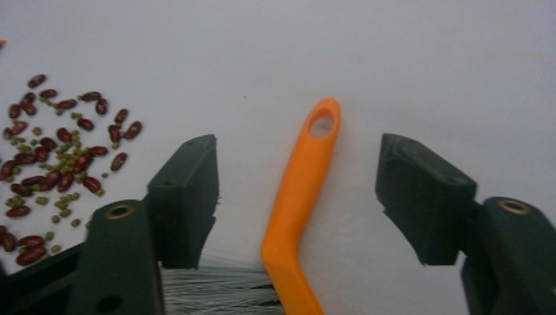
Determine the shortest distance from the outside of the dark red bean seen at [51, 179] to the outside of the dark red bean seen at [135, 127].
50 millimeters

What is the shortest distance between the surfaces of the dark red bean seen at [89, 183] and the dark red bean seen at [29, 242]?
38 millimeters

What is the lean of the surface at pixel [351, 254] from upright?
90°

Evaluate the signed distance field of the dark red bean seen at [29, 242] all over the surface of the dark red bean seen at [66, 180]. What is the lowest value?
30 millimeters

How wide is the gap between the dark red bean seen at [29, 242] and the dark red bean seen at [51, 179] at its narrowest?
33 millimeters

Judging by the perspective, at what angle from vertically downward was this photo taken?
30°

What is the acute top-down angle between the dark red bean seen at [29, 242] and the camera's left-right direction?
1°

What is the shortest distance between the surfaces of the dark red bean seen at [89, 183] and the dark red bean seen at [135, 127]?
35 millimeters

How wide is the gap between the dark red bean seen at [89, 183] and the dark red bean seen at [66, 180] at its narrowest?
11 millimeters

